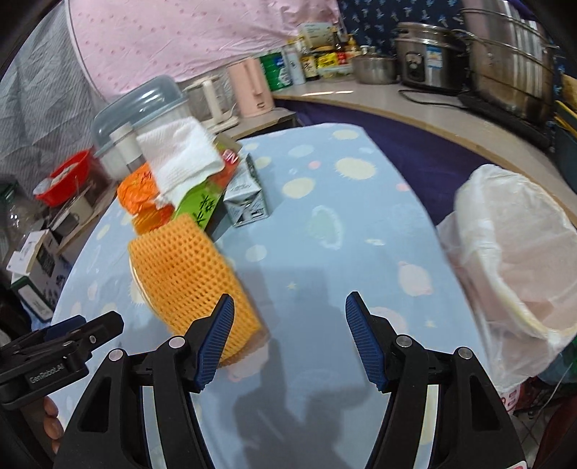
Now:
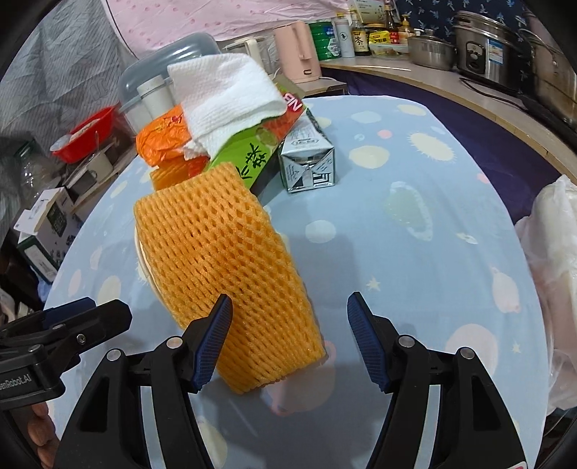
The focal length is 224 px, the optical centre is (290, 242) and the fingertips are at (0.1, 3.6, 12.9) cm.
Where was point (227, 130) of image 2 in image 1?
[185, 186]
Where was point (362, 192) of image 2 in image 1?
[289, 219]
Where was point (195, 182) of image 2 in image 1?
[166, 227]
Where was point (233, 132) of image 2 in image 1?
[188, 187]
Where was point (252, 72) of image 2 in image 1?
[198, 136]
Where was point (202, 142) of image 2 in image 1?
[168, 196]
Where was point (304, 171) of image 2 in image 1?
[243, 209]
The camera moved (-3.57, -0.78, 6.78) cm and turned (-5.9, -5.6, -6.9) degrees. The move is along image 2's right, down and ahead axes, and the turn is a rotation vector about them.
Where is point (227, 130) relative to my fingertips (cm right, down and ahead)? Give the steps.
Same point in image 1: (185, 186)
Lens distortion: too large to triangulate
Depth ≈ 16.5 cm
Right of the camera ≈ -5.2 cm
Down from the camera ≈ -9.4 cm
From the fingertips = (right, down, depth) − fingertips = (-5.2, -9.4, 16.5) − (0.1, 3.6, 12.9) = (-5.3, -13.0, 3.6) cm
Is that point where the fingertips would close? no
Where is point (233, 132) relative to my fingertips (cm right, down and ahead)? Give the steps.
Same point in image 1: (188, 187)
Lens distortion: too large to triangulate
Depth ≈ 16.2 cm
Right of the camera ≈ -4.6 cm
Down from the camera ≈ -9.0 cm
From the fingertips = (right, down, depth) − fingertips = (-4.6, -9.0, 16.2) − (0.1, 3.6, 12.9) = (-4.7, -12.6, 3.3) cm
Is that point where the fingertips would close? no
